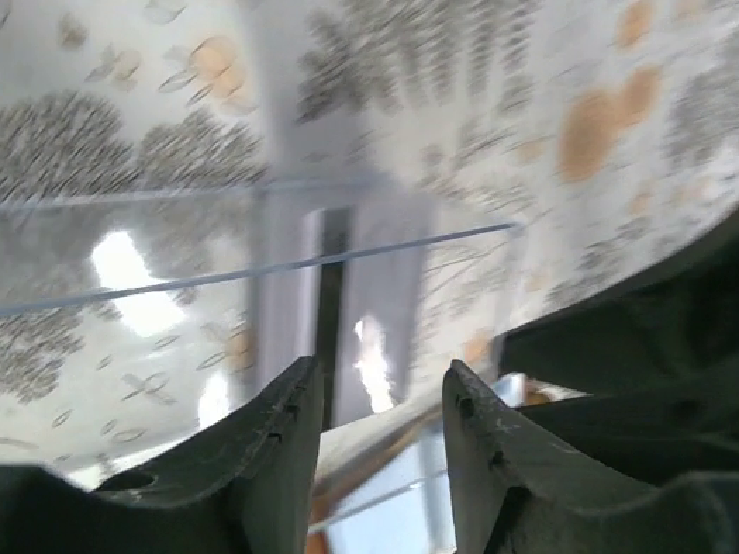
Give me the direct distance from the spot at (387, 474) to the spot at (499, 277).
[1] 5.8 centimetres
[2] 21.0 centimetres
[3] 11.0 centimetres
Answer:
3
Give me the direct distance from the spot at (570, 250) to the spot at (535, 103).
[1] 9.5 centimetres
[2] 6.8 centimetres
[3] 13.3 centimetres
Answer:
1
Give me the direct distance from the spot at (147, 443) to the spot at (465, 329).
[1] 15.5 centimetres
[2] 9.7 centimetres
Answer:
1
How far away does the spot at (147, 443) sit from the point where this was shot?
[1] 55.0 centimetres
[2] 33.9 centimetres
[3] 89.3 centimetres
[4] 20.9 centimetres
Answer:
4
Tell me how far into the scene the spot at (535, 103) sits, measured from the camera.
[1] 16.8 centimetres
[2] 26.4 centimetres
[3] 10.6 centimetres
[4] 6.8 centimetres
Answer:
2
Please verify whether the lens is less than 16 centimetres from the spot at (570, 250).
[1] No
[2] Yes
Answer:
1
